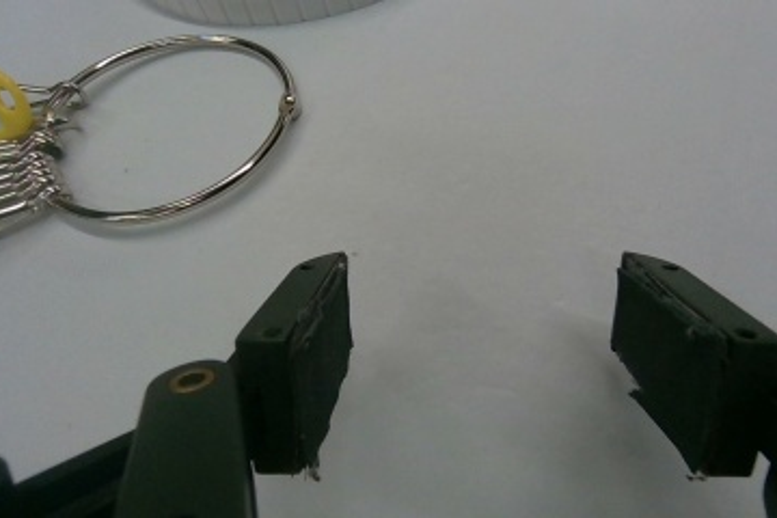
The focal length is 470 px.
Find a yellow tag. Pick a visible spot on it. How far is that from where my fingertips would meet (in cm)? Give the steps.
Where the fingertips would meet: at (478, 286), depth ~ 11.2 cm
Yellow tag: at (14, 115), depth ~ 14.9 cm
Ahead = object depth - fingertip depth = 14.9 - 11.2 = 3.7 cm
Right of the fingertips ~ -14.5 cm
Down from the fingertips ~ -5.2 cm
Total distance = sqrt(ahead**2 + right**2 + down**2) = sqrt(3.7**2 + (-14.5)**2 + (-5.2)**2) = 15.8 cm
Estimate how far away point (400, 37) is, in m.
0.180
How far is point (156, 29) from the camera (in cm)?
19.1
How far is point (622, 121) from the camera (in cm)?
15.3
